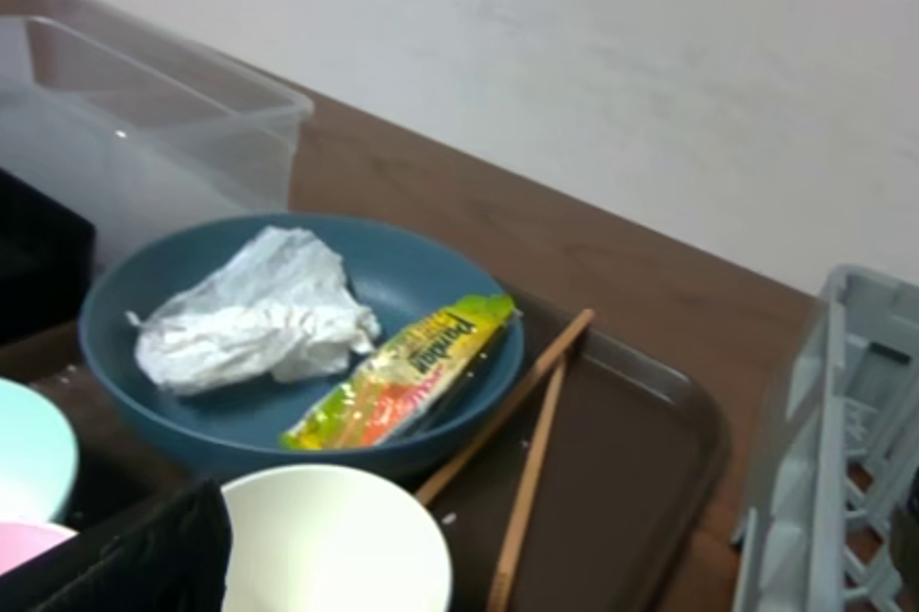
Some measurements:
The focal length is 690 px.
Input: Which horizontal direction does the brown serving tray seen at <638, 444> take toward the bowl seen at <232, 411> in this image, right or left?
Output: Left.
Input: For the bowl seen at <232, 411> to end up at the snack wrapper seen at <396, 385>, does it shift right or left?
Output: Right.
